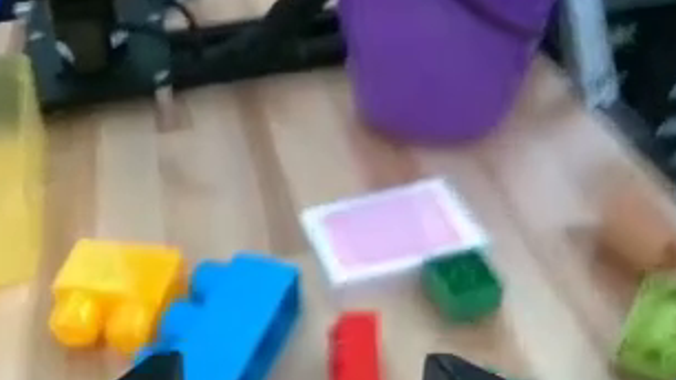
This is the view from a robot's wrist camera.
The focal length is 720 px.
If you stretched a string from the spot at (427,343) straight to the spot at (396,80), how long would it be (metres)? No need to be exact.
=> Somewhere around 0.18 m.
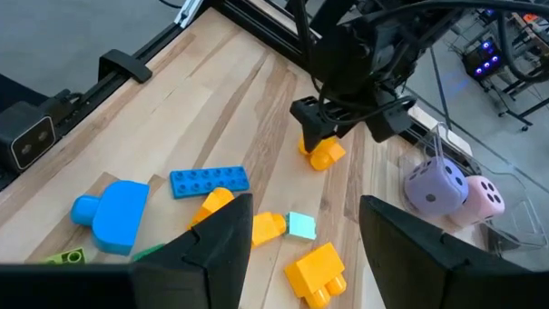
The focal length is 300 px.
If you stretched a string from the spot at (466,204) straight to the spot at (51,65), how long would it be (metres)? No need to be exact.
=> Somewhere around 1.60 m.
